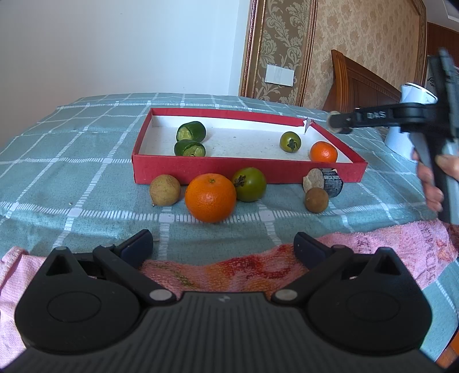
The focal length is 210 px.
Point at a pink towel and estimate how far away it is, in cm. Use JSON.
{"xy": [258, 270], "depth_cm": 12.5}
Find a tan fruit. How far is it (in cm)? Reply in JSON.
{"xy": [165, 190], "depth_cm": 17.7}
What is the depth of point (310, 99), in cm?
112.8
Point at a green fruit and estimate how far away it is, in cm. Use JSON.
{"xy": [290, 141], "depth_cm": 30.8}
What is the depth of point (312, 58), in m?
0.985
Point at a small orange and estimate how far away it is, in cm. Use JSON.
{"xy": [323, 152], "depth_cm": 28.4}
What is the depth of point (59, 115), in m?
0.399
